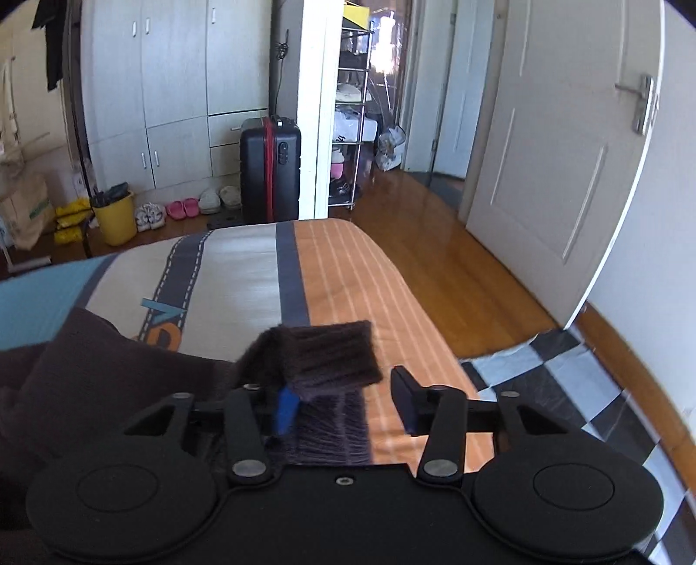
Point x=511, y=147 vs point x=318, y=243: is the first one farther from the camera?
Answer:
yes
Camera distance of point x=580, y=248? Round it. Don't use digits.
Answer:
forty inches
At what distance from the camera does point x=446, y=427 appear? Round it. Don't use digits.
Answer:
three inches
